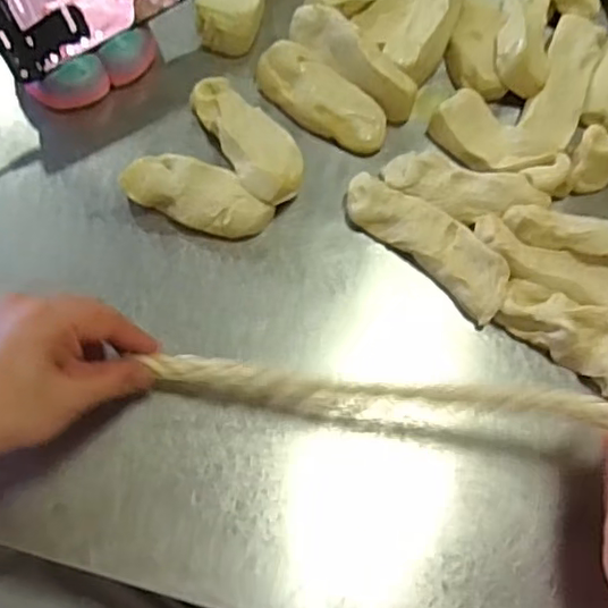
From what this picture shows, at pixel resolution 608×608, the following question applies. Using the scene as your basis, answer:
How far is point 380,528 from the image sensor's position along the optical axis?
0.447 m

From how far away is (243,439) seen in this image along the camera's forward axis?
0.458 m

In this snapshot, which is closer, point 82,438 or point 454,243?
point 82,438

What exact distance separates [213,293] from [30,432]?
0.584 feet

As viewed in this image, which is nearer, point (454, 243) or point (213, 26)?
point (454, 243)

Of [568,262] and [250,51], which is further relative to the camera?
[250,51]

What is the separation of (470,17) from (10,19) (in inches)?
14.88

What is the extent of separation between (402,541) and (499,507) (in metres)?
0.074

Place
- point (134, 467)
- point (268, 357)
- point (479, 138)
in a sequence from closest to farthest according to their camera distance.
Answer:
point (134, 467), point (268, 357), point (479, 138)

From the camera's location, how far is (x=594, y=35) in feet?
2.027

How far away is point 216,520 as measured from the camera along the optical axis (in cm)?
43.1

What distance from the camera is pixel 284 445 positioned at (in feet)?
1.510

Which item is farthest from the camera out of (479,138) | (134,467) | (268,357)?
(479,138)

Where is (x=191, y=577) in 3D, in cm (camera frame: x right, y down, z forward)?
(-7.6, 18.3, 41.4)

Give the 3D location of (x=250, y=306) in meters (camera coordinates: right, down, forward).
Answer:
(-0.042, 0.005, 0.507)

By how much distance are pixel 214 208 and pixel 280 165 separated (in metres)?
0.062

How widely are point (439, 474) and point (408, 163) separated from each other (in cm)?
24.7

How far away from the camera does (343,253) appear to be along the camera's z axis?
0.533m

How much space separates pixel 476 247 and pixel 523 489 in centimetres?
18.5

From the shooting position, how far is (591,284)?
519 millimetres

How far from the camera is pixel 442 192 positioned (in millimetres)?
538

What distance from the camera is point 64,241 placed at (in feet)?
1.703

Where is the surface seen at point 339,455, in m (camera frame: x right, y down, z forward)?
(0.025, 0.111, 0.464)
